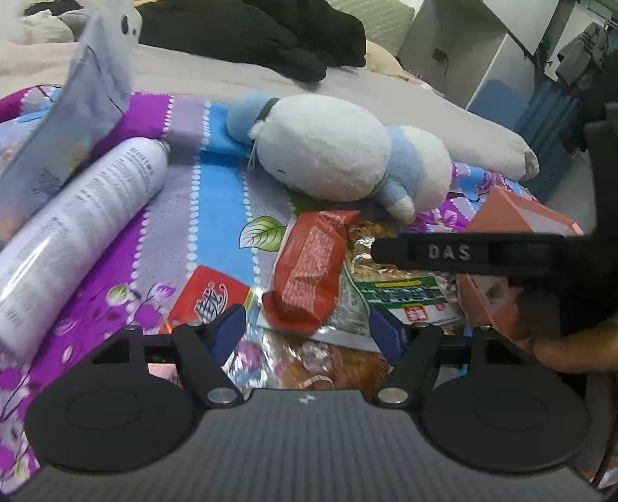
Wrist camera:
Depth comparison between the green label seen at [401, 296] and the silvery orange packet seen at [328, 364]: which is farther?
The green label
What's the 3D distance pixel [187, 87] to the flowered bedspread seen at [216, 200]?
About 177 millimeters
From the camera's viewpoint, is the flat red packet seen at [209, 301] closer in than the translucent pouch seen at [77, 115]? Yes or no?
No
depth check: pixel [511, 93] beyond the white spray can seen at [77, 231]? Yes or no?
Yes
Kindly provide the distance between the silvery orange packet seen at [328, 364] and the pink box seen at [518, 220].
About 207 millimeters
